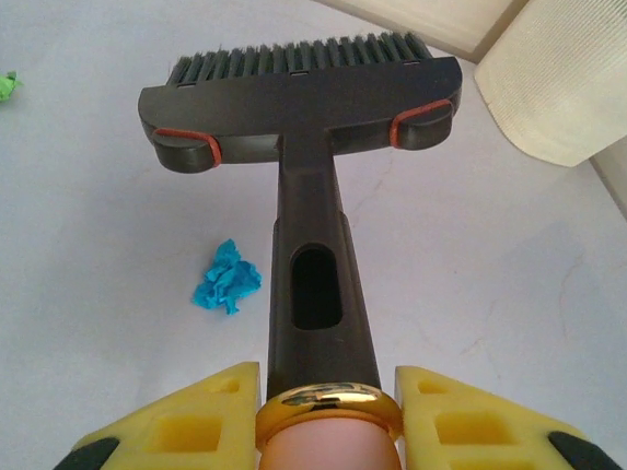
Query: In three-dimensional space, how far apart are the point at (7, 280) and the point at (506, 321)? Tell me briefly.
Result: ~0.407 m
Query: By how much does the camera's distance to the point at (506, 321) exceed its distance to the point at (7, 280)? Answer in a sentence.
Result: The point at (506, 321) is 0.175 m farther back.
Query: Is the point at (545, 330) more distant from the camera than 0.2 m? Answer yes or no.
Result: yes
Query: Depth-wise, which is further back, the point at (606, 408) or the point at (283, 6)? Answer in a sentence.
Result: The point at (283, 6) is deeper.
Query: distance camera the point at (273, 20)
Answer in a sentence.
Result: The depth is 0.504 m.
Query: Depth of the point at (575, 317) from the viewer? Tell me briefly.
Result: Somewhere near 0.479 m.
